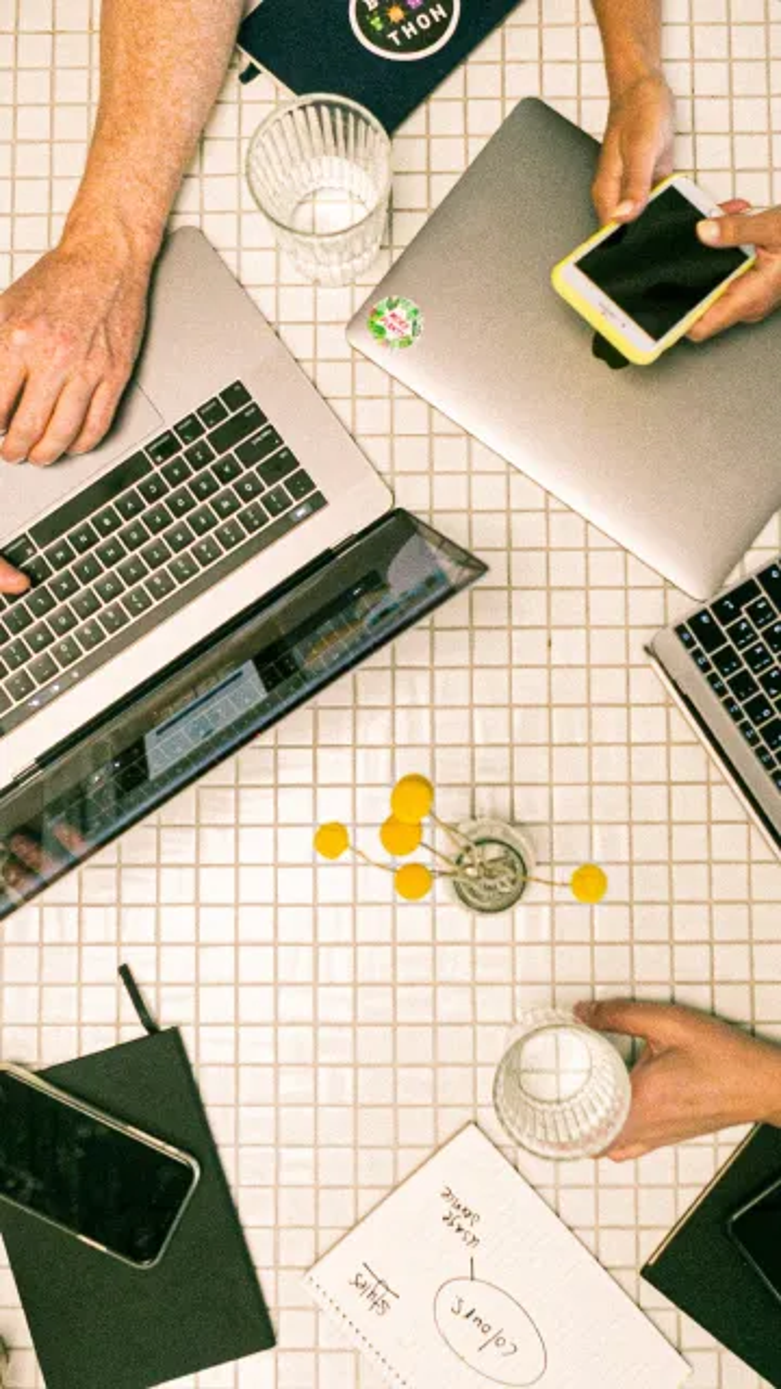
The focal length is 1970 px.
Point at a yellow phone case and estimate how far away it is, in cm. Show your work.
Pixel: (606, 322)
Opposite edges: (552, 283), (703, 311)
Size in pixels = √((703 − 552)² + (311 − 283)²) = 154 px
Physical size ≈ 9.0 cm
Depth = focal length × physical size / size in pixels = 1970 × 9.0 / 154 = 115.1 cm
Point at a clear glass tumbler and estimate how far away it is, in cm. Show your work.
Pixel: (324, 185)
Opposite edges: (306, 96), (341, 283)
Size in pixels = √((341 − 306)² + (283 − 96)²) = 190 px
Physical size ≈ 11.6 cm
Depth = focal length × physical size / size in pixels = 1970 × 11.6 / 190 = 120.3 cm
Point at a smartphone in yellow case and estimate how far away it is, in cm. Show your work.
Pixel: (651, 272)
Opposite edges: (589, 322), (719, 215)
Size in pixels = √((719 − 589)² + (322 − 215)²) = 168 px
Physical size ≈ 9.8 cm
Depth = focal length × physical size / size in pixels = 1970 × 9.8 / 168 = 114.9 cm
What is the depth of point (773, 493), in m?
1.18
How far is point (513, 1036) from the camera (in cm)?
117.4
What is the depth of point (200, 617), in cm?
117.4
